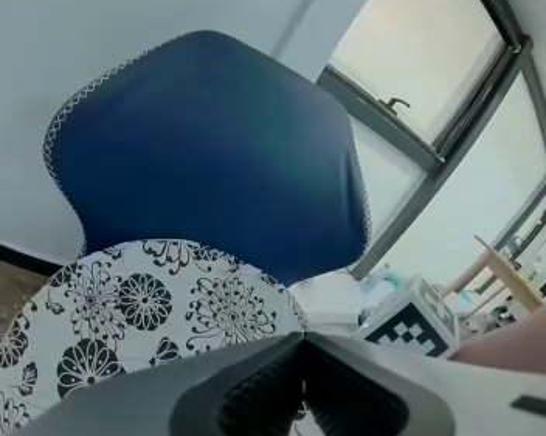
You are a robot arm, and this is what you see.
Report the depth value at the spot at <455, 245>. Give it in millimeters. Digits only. 1504
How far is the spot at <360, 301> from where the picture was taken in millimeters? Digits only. 1276
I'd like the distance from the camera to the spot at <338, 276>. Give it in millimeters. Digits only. 1336
